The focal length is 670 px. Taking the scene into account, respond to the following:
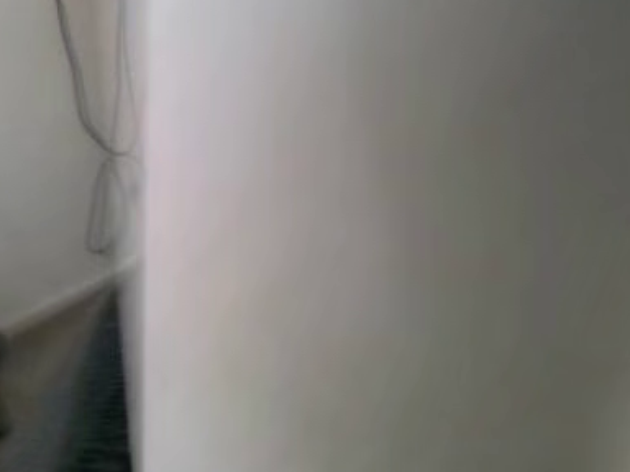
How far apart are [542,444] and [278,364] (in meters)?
0.027

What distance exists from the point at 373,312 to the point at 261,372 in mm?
13

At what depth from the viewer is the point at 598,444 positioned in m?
0.070

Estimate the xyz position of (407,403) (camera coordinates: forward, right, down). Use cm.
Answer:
(6.7, 0.9, 1.6)

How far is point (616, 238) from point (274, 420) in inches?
1.42

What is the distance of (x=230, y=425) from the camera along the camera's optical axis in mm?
68

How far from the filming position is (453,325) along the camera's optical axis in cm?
6.4

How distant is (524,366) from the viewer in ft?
0.214

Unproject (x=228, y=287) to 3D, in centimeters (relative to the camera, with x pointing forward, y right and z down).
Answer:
(6.2, -0.8, 0.5)

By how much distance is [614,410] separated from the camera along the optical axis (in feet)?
0.224

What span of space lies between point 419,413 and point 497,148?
0.027 metres

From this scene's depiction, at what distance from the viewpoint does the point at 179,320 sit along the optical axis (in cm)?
6.4

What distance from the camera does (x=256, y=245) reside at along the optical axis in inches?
2.38

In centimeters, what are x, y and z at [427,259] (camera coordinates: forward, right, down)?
(6.1, 1.0, 0.2)

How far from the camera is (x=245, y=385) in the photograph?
66 mm

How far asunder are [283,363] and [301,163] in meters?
0.020

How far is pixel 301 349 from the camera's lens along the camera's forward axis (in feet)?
0.211
